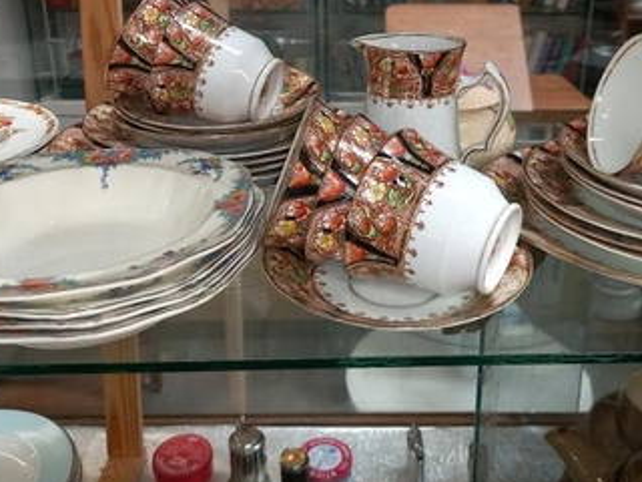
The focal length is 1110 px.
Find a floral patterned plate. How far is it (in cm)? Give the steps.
Location: (388, 316)
Edge pixels: (271, 282), (510, 302)
Apparent size = √((510 − 271)² + (302 − 282)²) = 240 px
Physical size ≈ 12.7 cm
Depth = focal length × physical size ÷ apparent size = 1110 × 12.7 ÷ 240 = 58.7 cm
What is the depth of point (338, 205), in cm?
58.5
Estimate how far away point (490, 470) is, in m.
0.874
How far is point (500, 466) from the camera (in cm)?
88.1
